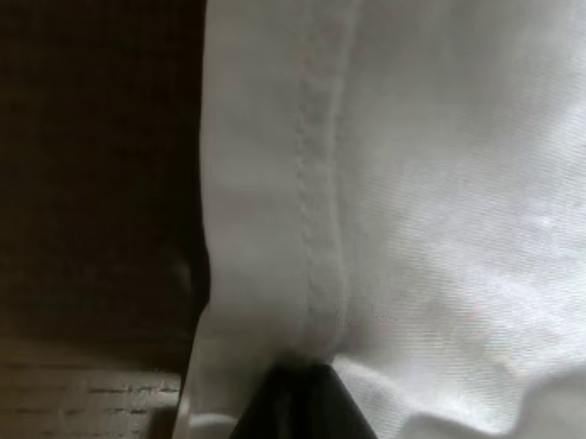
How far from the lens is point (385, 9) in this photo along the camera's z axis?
73mm

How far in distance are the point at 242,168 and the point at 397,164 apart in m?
0.024

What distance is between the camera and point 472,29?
0.250ft

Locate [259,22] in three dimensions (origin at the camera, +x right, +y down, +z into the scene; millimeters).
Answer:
(-4, -26, 71)

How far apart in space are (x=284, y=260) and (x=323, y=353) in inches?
0.78

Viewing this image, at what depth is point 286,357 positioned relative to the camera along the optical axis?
9.3cm

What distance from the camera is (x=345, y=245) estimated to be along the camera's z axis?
86mm

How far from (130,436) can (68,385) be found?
0.015m

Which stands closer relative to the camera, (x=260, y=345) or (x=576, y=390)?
(x=260, y=345)

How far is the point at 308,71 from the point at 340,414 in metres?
0.046

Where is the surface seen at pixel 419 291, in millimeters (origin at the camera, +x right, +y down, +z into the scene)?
(21, 12, 92)

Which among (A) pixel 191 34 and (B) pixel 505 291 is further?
(B) pixel 505 291

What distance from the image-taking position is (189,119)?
0.074m

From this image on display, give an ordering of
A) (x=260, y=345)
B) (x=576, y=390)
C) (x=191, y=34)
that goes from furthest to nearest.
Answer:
(x=576, y=390) → (x=260, y=345) → (x=191, y=34)

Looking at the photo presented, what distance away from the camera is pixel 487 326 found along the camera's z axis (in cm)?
9.9

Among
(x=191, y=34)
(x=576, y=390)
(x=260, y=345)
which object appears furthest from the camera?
(x=576, y=390)

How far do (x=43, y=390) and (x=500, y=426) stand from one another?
3.44 inches

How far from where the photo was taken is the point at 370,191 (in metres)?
0.084

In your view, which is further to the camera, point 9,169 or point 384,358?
point 384,358

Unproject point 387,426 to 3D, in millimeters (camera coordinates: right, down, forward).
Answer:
(18, 40, 106)

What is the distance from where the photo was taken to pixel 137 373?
0.089 m

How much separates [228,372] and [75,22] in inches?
2.29

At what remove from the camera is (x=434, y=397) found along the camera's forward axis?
0.105 m
